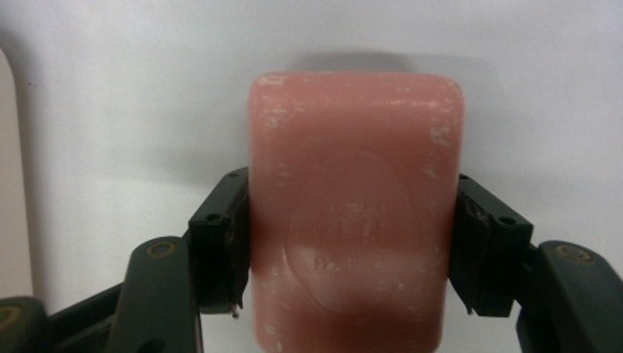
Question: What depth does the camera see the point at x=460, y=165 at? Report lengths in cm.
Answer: 10.6 cm

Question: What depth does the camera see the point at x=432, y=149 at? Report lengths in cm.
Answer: 6.7 cm

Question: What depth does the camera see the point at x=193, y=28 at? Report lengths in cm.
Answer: 9.7 cm

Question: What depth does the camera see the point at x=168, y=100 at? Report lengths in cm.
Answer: 10.2 cm

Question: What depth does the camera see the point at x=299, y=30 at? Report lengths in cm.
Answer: 9.7 cm

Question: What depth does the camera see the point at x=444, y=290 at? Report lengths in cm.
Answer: 7.7 cm

